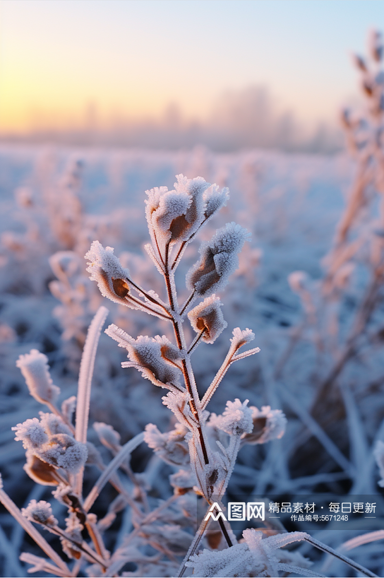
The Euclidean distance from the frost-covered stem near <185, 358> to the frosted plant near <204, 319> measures 1.5cm.
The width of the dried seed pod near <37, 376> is 1.1cm.
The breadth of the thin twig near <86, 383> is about 0.5cm.
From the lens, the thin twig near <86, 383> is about 21.7cm away.
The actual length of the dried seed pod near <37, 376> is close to 2.4cm.
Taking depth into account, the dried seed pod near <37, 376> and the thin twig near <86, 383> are 2.1cm apart.
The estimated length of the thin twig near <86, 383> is 8.4cm.
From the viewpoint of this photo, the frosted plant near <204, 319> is 16.9cm away.
